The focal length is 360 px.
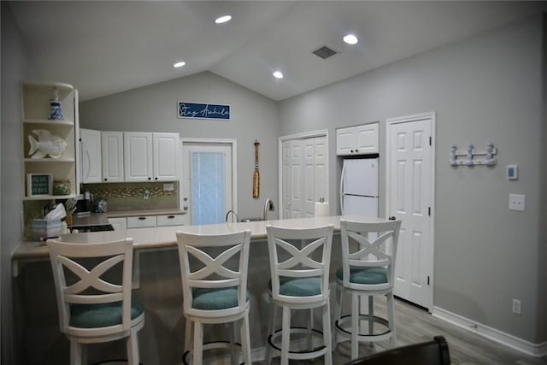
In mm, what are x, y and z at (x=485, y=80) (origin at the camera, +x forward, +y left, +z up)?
(3244, -1888, 904)

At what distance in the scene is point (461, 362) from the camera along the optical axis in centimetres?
280

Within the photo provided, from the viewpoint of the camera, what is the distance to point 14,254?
2062 millimetres

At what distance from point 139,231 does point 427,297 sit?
2958 mm

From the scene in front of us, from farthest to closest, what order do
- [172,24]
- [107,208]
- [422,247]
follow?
1. [107,208]
2. [422,247]
3. [172,24]

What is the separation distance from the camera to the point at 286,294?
2.31 metres

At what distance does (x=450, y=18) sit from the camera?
3.22m

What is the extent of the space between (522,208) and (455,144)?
2.78 feet

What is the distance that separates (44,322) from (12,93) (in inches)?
54.8

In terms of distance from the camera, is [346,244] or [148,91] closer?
[346,244]

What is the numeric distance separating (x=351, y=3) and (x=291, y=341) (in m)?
3.04

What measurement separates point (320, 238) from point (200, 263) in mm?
866

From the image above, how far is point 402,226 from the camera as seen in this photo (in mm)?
4066

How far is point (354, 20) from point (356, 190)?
6.87 feet

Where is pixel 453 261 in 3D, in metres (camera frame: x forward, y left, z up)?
(3.56, -1.76, -0.78)

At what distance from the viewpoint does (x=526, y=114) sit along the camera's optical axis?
2.93 meters

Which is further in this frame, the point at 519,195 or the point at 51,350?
the point at 519,195

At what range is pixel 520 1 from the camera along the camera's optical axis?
9.18 feet

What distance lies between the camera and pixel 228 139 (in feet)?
21.1

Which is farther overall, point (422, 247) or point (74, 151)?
point (422, 247)

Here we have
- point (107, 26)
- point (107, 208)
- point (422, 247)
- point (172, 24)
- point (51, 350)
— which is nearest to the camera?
point (51, 350)

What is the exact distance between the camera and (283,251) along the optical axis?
2.87 meters

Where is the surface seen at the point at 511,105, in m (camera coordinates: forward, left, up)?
(3.04, -1.98, 0.64)
